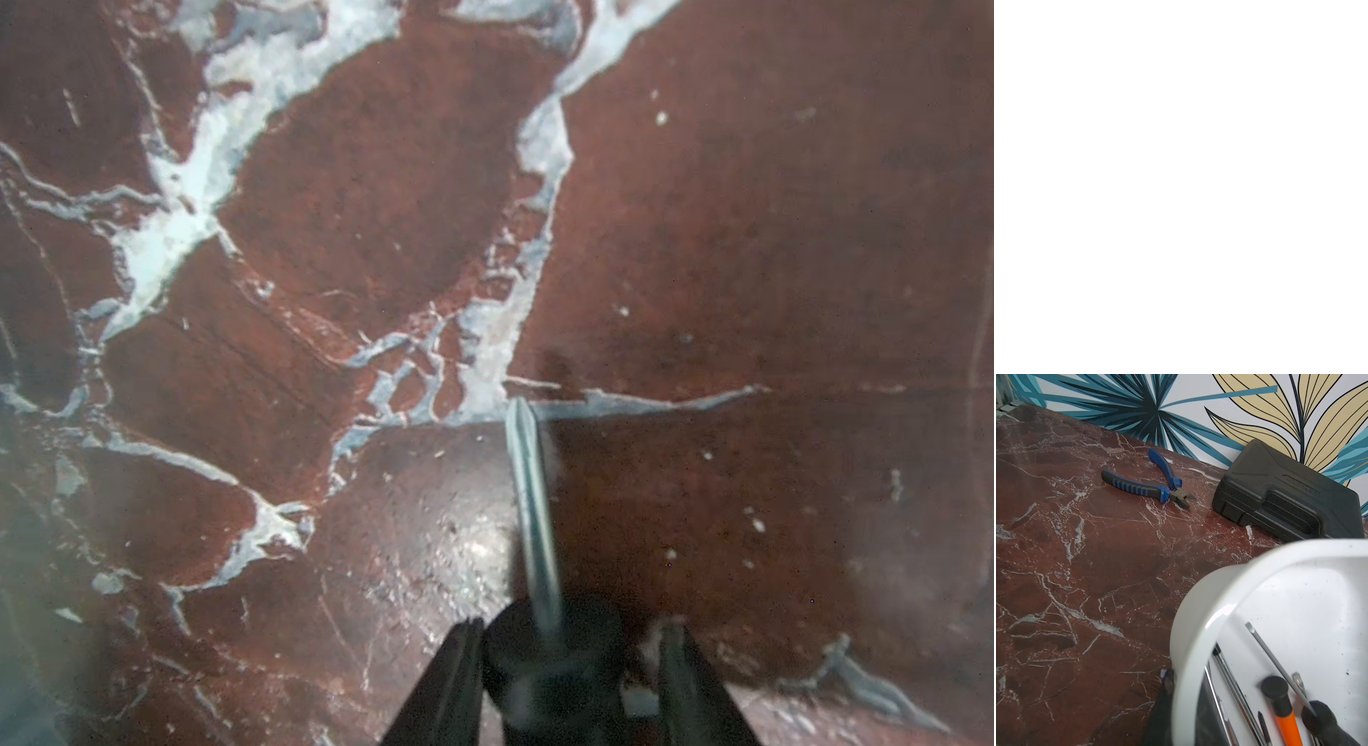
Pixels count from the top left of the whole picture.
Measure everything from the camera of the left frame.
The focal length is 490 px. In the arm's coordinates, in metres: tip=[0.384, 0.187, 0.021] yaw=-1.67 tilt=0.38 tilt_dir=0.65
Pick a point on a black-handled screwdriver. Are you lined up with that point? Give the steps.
Black-handled screwdriver: pixel (535, 514)
Going straight down, the gripper lands at: (569, 649)
Gap right in the picture ≈ -0.006 m
Gap up in the picture ≈ 0.028 m
Picture right, in the arm's axes = (cos(yaw), sin(yaw)) = (cos(-1.67), sin(-1.67)) = (-0.099, -0.995)
Picture up, in the arm's axes = (-sin(yaw), cos(yaw)) = (0.995, -0.099)
Move = gap right × picture right + gap up × picture up = -0.006 × (-0.099, -0.995) + 0.028 × (0.995, -0.099) = (0.028, 0.003) m
Goal = tip + move = (0.384, 0.187) + (0.028, 0.003) = (0.412, 0.190) m
Length of the move = √(0.028² + 0.003²) = 0.028 m
Lined up (within 0.02 m)? 0.028 ≥ 0.02, so no
